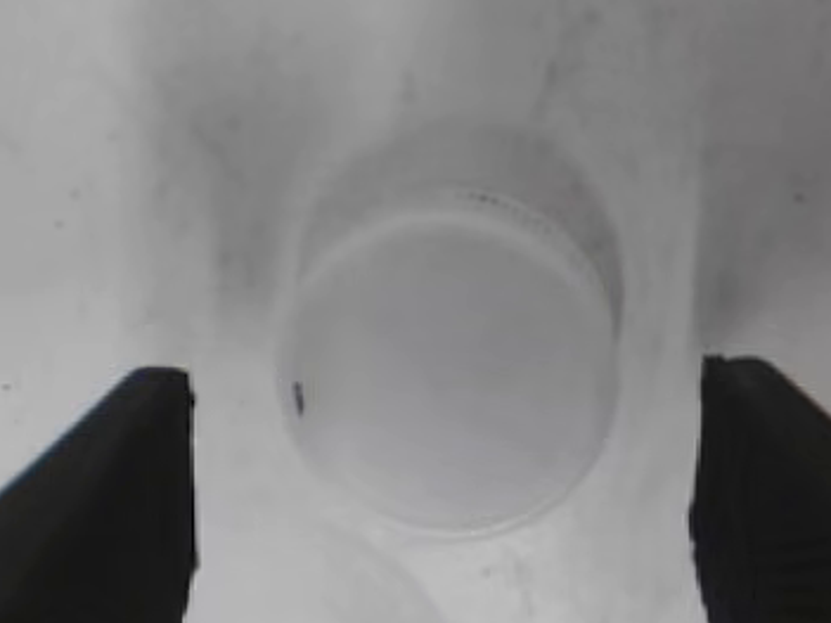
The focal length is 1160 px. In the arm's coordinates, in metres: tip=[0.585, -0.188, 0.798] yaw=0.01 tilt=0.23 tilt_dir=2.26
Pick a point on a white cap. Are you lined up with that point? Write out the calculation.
White cap: at (446, 370)
Going straight down, the gripper lands at: (466, 379)
Gap right in the image ≈ -0.002 m
Gap up in the image ≈ 0.001 m
Image right, in the arm's axes = (cos(yaw), sin(yaw)) = (cos(0.01), sin(0.01)) = (1.000, 0.010)
Image up, in the arm's axes = (-sin(yaw), cos(yaw)) = (-0.010, 1.000)
Move = gap right × image right + gap up × image up = -0.002 × (1.000, 0.010) + 0.001 × (-0.010, 1.000) = (-0.002, 0.001) m
Target = tip + move = (0.585, -0.188) + (-0.002, 0.001) = (0.583, -0.187) m
Length of the move = √((-0.002)² + 0.001²) = 0.002 m
Lined up (within 0.02 m)? 0.002 < 0.02, so yes
